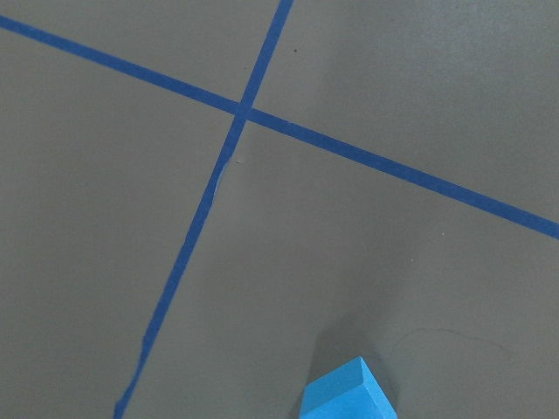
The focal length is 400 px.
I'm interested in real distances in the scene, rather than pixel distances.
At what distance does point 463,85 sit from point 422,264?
0.133m

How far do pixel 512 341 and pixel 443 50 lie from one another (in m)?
0.215

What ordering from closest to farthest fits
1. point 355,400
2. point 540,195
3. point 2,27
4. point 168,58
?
point 355,400, point 540,195, point 168,58, point 2,27

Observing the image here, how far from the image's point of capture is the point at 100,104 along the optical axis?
0.334 m

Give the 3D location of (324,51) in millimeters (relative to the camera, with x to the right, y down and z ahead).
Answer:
(34, -120, 306)

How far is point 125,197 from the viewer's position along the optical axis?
33.0cm

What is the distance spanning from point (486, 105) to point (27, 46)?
37.5 cm

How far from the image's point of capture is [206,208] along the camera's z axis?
1.047ft

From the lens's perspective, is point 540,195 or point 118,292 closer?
point 540,195

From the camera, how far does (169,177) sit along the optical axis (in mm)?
324

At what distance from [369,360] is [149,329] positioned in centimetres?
17.5

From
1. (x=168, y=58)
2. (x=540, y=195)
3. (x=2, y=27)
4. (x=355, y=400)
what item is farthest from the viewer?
(x=2, y=27)

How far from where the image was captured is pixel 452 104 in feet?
0.958

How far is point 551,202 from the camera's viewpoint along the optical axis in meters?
0.281

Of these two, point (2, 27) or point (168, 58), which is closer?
point (168, 58)

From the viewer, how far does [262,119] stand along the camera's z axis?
31.3cm

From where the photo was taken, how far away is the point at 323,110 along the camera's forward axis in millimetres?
306

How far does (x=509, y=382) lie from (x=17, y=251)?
1.321 ft

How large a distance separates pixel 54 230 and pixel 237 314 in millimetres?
171

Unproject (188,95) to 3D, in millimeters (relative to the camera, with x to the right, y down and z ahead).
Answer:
(-73, -90, 323)

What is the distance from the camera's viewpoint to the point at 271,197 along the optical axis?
312mm

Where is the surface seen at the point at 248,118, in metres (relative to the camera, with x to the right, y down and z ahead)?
(-0.024, -0.070, 0.315)

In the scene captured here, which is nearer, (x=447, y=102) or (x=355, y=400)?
(x=355, y=400)
